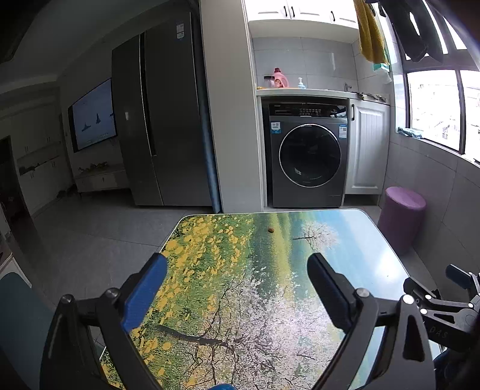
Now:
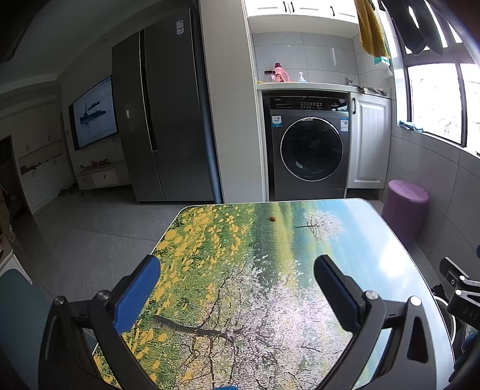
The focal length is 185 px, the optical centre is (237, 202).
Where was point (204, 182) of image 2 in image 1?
[202, 188]
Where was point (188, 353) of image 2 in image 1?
[192, 361]
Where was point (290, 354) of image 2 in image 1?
[286, 362]
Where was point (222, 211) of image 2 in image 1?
[221, 221]
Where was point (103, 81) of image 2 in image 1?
[102, 83]
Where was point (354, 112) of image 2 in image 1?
[353, 119]
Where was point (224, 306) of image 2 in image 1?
[224, 316]
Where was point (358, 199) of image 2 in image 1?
[354, 210]
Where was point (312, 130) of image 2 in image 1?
[310, 135]
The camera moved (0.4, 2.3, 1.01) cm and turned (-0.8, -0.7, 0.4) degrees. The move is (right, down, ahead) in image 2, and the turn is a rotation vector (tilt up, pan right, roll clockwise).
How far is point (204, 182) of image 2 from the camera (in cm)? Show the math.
In image 1: (202, 188)
Lens distortion: small
Corrected for the turn = (202, 188) rotated by (0.8, 0.7, -0.4) degrees = (204, 186)
Parallax in y = 186 - 182 = 4 px, too small to triangulate
Depth: about 145.3 cm
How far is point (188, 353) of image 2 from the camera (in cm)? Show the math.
In image 1: (192, 361)
Lens distortion: too large to triangulate
Depth: about 18.2 cm
